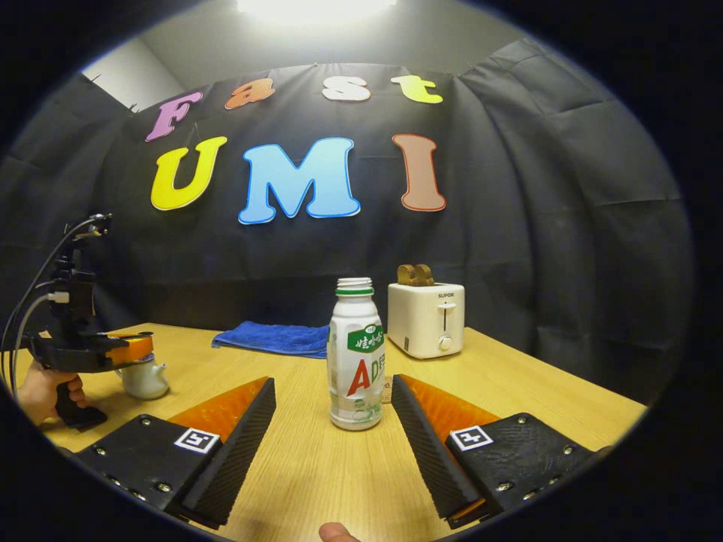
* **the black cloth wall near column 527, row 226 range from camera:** 646 millimetres
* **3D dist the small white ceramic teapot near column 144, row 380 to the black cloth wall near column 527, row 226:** 1017 millimetres
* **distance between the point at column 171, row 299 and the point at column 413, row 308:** 719 millimetres
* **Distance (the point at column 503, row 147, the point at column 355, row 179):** 601 millimetres
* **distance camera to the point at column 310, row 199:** 614 millimetres
